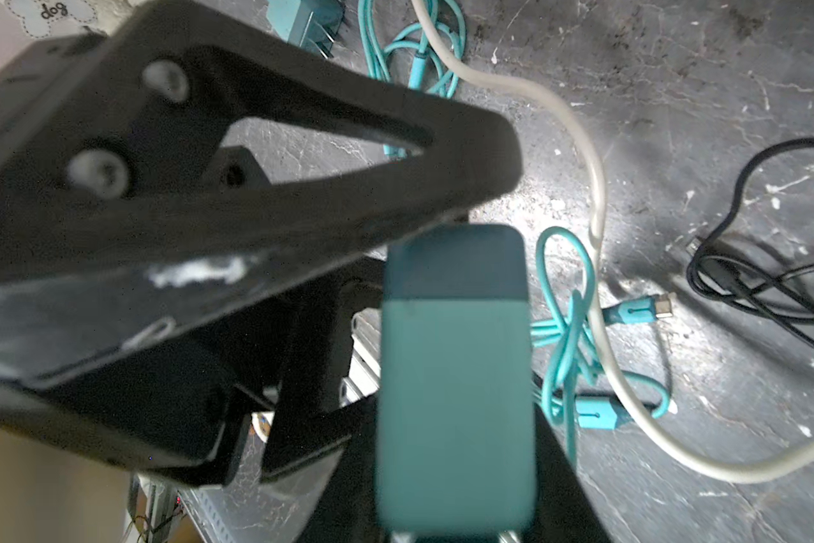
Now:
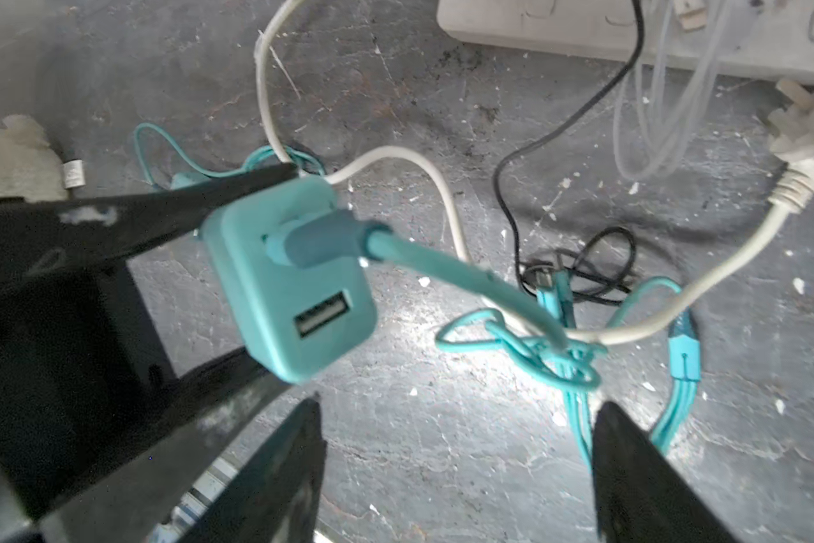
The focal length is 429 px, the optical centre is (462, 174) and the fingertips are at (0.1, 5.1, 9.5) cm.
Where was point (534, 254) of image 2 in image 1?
[723, 235]
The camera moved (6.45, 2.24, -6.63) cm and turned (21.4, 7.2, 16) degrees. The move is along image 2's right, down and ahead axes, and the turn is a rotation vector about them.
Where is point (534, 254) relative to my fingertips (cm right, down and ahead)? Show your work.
Same point in image 1: (723, 235)
Lens distortion: small
With the camera's turn undone = (723, 235) rotated by (-21.4, -7.2, -16) degrees = (704, 329)
Disparity in x = 704 - 534 = 170 px
Pixels from centre = 704 - 462 = 242 px
Depth = (focal length * move right - pixels from centre * move ahead) / disparity = (429 * 6.45 - 242 * (-6.63)) / 170 = (2767.05 - (-1604.46)) / 170 = 4371.51 / 170 = 25.7 cm
Right of the camera ≈ 4.3 cm
Down from the camera ≈ 4.4 cm
Offset = (right, down, depth) - fingertips = (4.3, 4.4, 25.7) - (0.1, 5.1, 9.5) = (4.2, -0.7, 16.2) cm
Between the fingers? no
